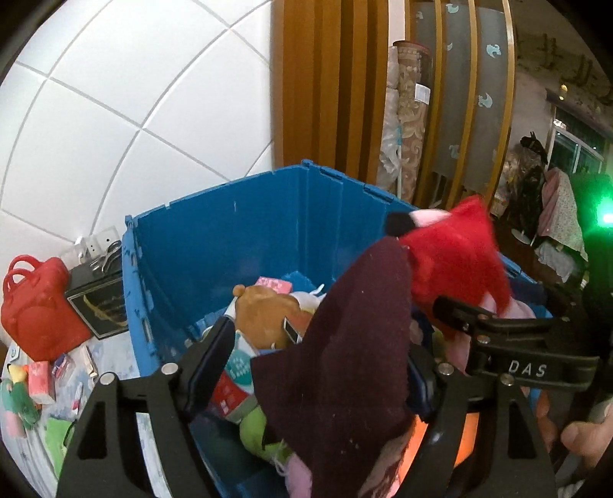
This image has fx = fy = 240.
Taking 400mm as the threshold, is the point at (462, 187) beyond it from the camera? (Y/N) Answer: Y
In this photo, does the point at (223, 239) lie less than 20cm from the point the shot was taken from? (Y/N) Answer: N
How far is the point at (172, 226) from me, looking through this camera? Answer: It's roughly 38.2cm from the lens.
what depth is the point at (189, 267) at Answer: About 43.9cm from the camera.
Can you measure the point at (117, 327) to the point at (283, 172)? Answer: It comes to 55.6cm.
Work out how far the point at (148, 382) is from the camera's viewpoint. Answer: Looks like 6.2cm.
